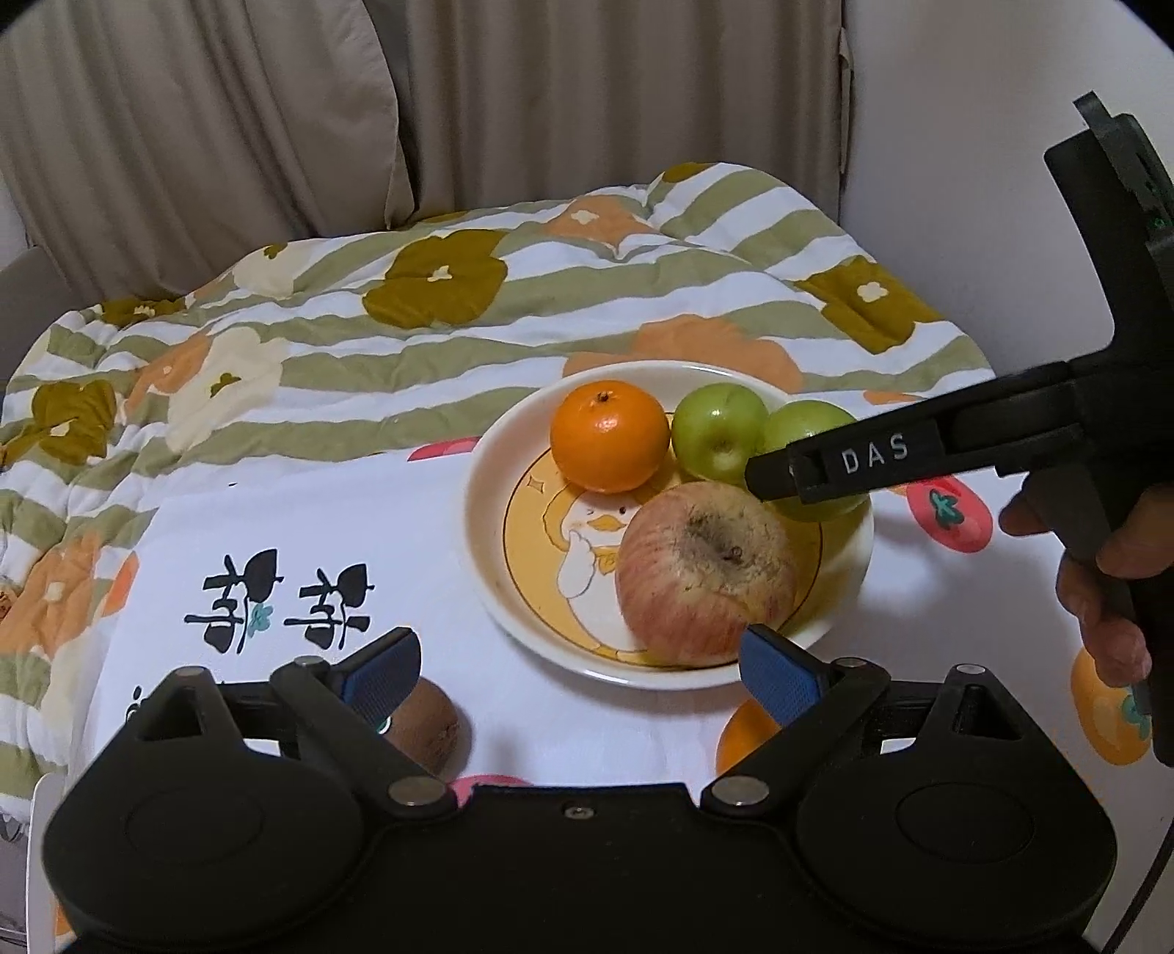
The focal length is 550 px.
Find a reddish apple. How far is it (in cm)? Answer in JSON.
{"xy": [706, 561], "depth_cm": 18.7}
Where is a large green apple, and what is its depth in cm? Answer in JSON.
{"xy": [719, 419], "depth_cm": 26.1}
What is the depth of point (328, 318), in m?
0.821
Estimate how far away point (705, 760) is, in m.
0.205
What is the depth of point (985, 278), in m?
0.740
